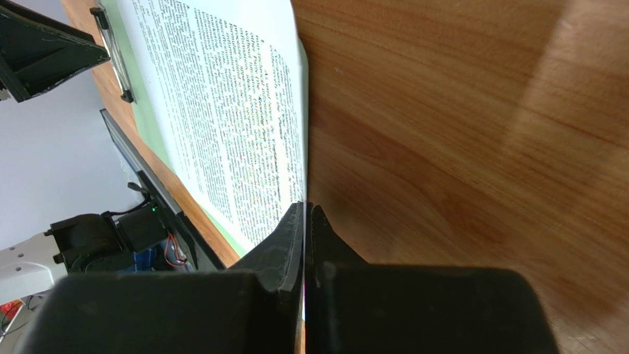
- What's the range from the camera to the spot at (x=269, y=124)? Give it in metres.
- 0.155 metres.
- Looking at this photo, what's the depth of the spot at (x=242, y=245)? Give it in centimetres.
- 27.5 centimetres.
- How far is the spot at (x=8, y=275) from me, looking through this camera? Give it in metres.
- 0.387 metres.
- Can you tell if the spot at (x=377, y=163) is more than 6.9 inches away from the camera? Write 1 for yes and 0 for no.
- 0
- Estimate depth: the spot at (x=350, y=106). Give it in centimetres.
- 11.2 centimetres.
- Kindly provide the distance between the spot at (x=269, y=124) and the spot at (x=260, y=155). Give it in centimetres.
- 2.6 centimetres.
